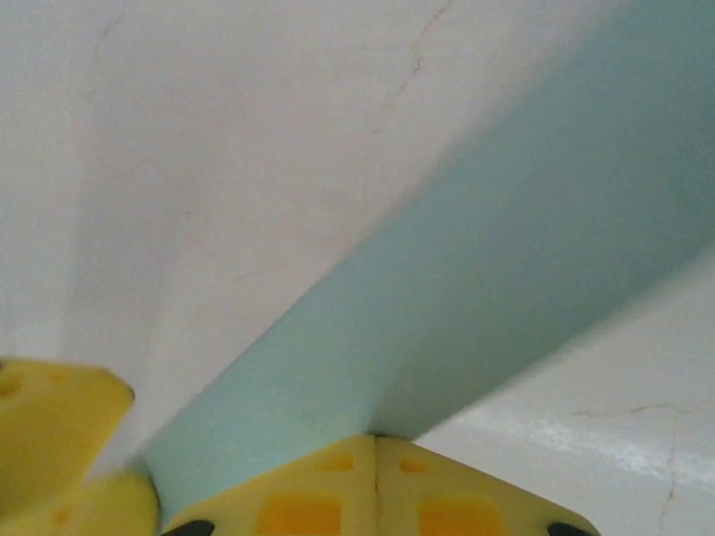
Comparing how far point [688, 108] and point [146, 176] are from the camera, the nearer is point [688, 108].
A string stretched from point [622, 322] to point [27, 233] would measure 0.363 m.
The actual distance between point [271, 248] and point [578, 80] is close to 0.153 m.
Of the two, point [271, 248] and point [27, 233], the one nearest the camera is point [271, 248].
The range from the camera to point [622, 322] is 0.189 m.
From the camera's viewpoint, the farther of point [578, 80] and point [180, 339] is point [180, 339].
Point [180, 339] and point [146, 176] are 0.093 m apart.
